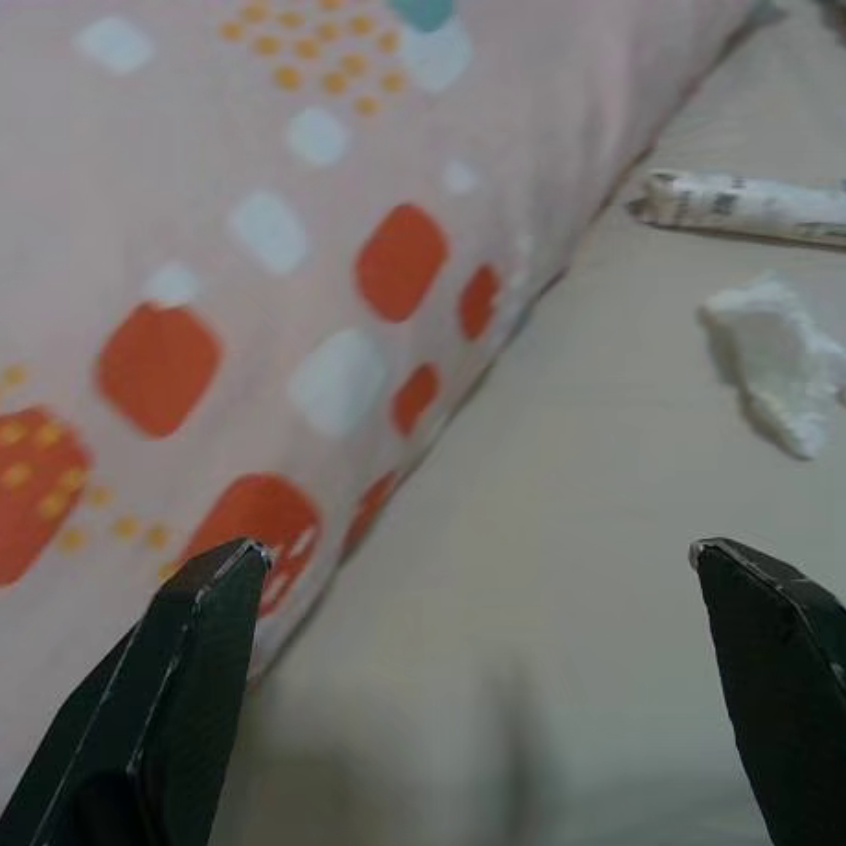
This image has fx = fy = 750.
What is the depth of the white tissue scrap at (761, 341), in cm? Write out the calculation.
True size ≈ 6.2 cm
Edges: (715, 296), (831, 409)
Size in the image = √((831 - 715)² + (409 - 296)²) = 162 px
Depth = focal length × true size / size in the image = 750 × 6.2 / 162 = 28.7 cm
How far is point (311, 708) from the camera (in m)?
0.22
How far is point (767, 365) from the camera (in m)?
0.28
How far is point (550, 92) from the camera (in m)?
0.26
